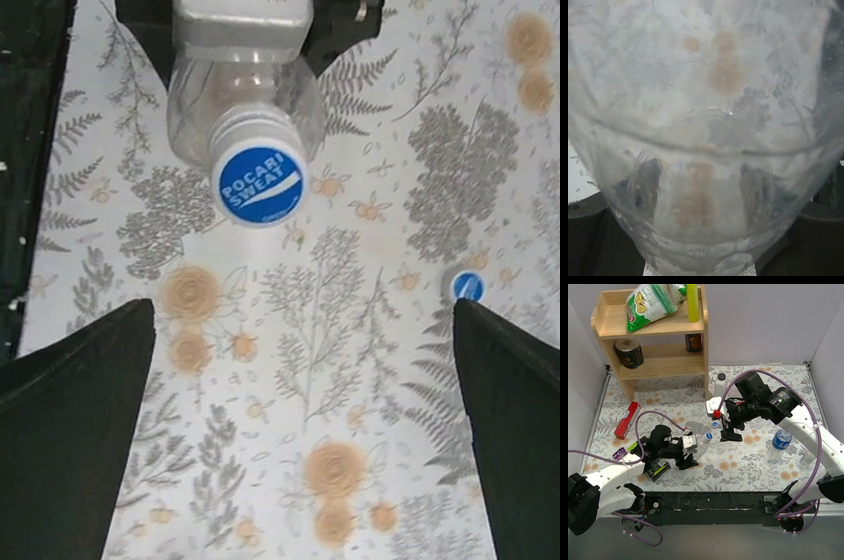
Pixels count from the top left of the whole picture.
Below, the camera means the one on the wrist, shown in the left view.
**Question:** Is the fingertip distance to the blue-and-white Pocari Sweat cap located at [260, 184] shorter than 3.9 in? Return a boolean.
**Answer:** true

